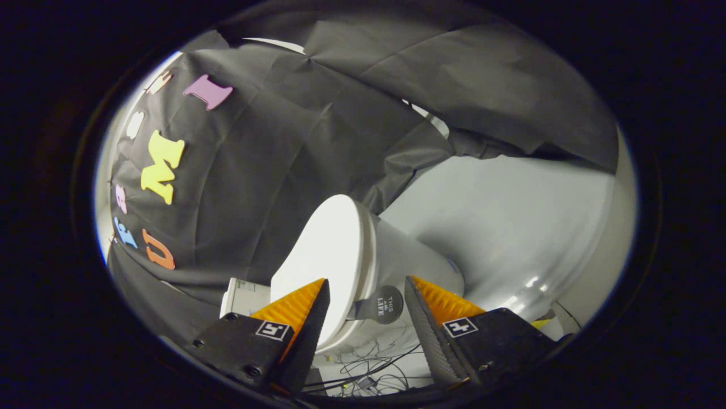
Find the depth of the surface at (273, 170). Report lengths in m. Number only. 0.809
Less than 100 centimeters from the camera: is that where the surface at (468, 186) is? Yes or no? Yes.
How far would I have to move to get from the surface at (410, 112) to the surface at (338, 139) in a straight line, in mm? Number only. 382
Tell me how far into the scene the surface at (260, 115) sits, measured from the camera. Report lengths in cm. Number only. 64.9
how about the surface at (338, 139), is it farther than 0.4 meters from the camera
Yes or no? Yes.
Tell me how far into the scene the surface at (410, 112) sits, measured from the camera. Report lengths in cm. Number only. 71.7
